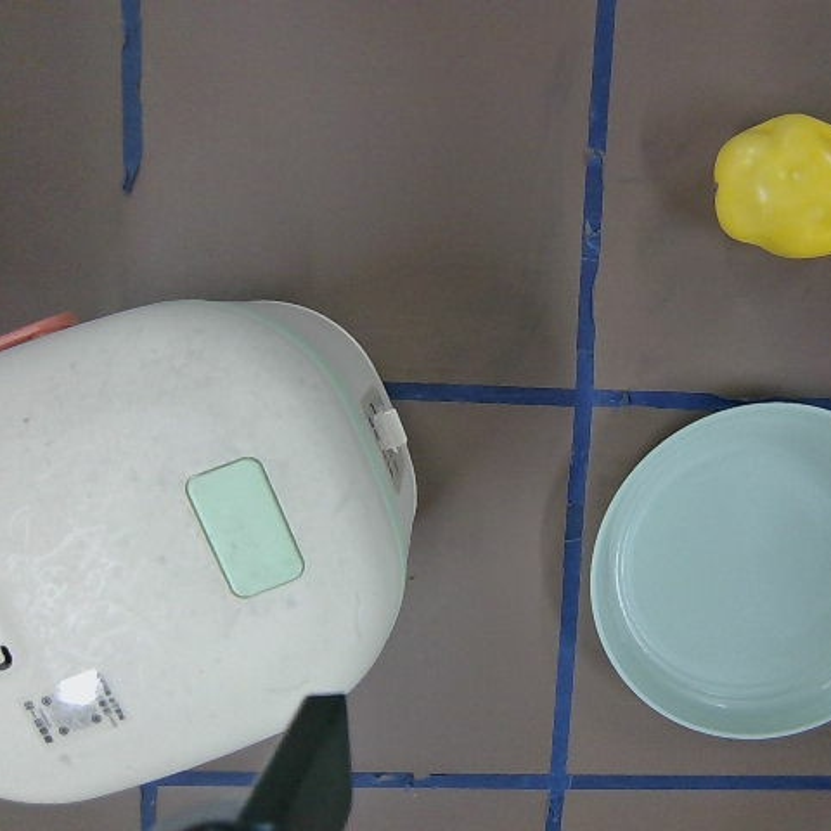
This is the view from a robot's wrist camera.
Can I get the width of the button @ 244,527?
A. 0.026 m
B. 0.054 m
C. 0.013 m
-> A
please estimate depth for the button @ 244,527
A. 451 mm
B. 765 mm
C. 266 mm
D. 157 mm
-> C
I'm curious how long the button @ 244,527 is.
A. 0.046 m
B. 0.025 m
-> A
